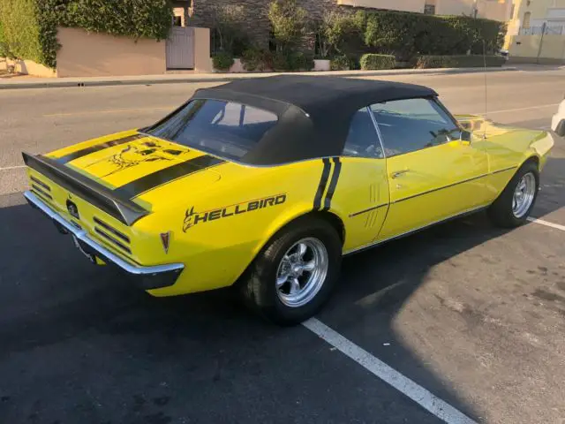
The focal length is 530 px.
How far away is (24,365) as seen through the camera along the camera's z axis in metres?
2.96

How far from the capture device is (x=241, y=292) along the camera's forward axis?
10.8ft

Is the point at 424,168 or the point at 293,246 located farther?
the point at 424,168

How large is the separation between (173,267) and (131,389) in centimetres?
68

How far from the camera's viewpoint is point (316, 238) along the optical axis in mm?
3408

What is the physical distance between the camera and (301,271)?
11.5ft

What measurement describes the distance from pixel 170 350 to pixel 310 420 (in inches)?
38.5

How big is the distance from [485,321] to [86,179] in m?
2.75

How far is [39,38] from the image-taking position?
1958 centimetres

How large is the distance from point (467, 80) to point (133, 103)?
15.8m

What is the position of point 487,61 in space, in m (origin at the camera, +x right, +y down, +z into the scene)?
(13.63, -10.00, 35.50)

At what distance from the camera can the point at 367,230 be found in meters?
3.77

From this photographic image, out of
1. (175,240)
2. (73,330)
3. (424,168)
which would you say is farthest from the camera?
(424,168)

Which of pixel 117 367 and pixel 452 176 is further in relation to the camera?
pixel 452 176

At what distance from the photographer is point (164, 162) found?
335 cm

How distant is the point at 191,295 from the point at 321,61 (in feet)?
83.1

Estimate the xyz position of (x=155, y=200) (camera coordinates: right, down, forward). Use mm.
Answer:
(-677, -64, 2855)

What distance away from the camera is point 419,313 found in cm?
367

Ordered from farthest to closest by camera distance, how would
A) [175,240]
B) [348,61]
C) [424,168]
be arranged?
[348,61] → [424,168] → [175,240]

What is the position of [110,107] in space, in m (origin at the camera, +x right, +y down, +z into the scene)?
(-4.19, -2.56, 13.05)

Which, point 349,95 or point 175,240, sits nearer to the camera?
point 175,240

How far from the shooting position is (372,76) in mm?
25453

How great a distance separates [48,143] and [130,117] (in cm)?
304
